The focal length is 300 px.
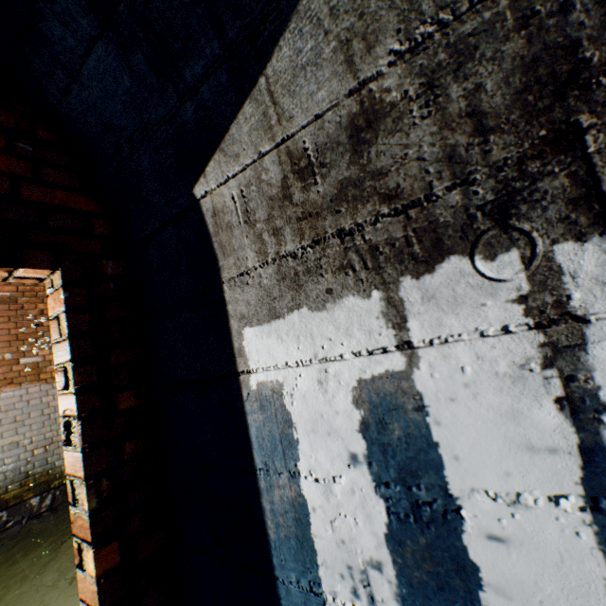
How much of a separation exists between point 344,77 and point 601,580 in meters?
1.21

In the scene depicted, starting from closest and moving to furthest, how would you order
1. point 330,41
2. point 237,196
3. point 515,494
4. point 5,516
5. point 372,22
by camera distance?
point 515,494 → point 372,22 → point 330,41 → point 237,196 → point 5,516

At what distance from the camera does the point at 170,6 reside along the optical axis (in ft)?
3.07

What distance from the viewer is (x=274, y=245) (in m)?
0.97

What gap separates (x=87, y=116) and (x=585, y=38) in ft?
5.30

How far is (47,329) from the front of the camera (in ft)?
16.2

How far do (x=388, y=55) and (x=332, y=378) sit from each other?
831mm

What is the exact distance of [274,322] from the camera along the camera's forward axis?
3.21ft

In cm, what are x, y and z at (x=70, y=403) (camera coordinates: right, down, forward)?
(-89, 39, 116)

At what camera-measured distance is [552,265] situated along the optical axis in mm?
583

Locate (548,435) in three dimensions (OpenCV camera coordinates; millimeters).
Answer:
(479, 257, 590)

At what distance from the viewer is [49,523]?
4.22 metres

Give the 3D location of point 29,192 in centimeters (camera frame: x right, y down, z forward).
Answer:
(-108, -44, 120)

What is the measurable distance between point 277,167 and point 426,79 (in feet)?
1.47

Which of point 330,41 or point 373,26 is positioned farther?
point 330,41

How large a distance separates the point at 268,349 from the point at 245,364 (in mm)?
120

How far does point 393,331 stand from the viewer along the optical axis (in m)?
0.76

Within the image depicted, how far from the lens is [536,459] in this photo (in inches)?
23.7

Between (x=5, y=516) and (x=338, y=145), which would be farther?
(x=5, y=516)

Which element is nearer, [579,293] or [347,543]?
[579,293]

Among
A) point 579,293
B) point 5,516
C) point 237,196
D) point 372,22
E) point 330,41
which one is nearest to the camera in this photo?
point 579,293

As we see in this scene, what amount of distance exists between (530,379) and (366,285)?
398 millimetres

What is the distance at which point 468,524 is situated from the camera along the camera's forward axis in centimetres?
67
